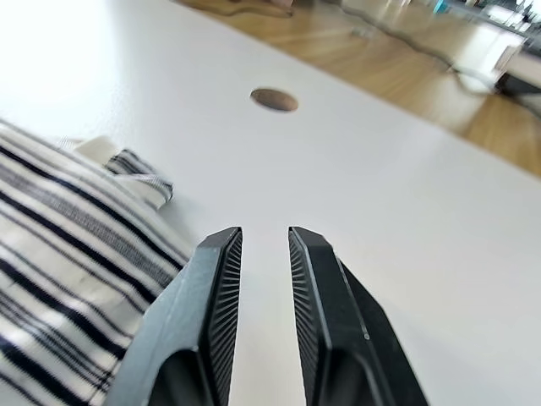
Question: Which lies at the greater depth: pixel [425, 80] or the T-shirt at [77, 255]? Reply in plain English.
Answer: Pixel [425, 80] is further.

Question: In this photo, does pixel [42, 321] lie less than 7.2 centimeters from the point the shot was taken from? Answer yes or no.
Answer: No.

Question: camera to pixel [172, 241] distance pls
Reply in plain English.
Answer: It's roughly 13.0 centimeters from the lens.

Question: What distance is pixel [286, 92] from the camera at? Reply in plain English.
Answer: 28.8 centimeters.

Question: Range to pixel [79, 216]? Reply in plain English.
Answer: It's roughly 12.3 centimeters from the lens.

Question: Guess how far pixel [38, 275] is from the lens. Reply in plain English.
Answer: It's roughly 10.7 centimeters from the lens.

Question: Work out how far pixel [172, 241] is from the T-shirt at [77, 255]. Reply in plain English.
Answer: They're about 4.0 centimeters apart.

